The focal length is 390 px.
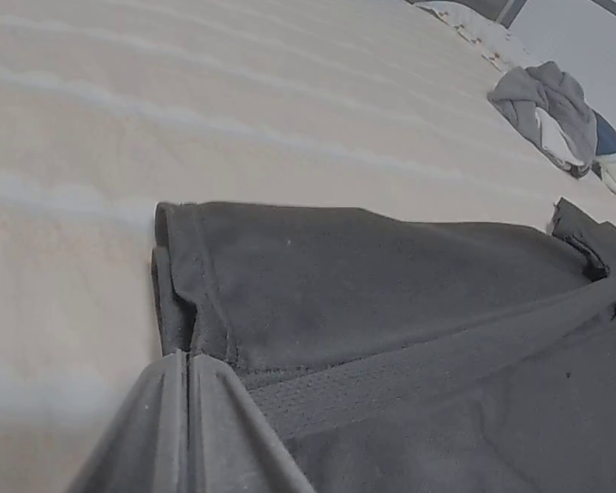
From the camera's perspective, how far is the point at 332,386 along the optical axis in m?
0.150

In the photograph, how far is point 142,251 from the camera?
145mm

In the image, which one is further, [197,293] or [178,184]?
[178,184]

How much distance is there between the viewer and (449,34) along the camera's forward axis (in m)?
1.168

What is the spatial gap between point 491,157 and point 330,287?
38.4 centimetres

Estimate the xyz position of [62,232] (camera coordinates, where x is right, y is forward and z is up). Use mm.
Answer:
(-91, 128, 2)

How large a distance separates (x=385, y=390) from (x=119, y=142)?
0.164m

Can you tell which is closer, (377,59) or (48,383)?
(48,383)

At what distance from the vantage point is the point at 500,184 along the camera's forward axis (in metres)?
0.422

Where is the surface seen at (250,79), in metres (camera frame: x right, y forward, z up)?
(-0.040, 0.280, 0.127)

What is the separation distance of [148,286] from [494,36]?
1.502 metres

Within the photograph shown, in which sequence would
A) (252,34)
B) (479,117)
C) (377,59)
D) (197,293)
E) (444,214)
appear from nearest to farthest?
(197,293) → (444,214) → (252,34) → (377,59) → (479,117)

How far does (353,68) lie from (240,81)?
197mm

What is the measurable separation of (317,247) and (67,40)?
20.2 cm

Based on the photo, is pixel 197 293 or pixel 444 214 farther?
pixel 444 214

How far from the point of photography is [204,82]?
243mm

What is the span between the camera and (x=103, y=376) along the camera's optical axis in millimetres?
111

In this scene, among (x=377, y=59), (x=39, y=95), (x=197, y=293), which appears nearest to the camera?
(x=197, y=293)

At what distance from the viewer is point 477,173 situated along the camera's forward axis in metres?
0.401

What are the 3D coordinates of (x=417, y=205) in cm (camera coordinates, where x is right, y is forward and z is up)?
(8.0, 29.0, 2.7)

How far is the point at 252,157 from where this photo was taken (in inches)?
8.68

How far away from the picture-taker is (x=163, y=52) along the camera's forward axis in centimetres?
24.0

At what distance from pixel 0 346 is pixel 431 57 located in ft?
2.666
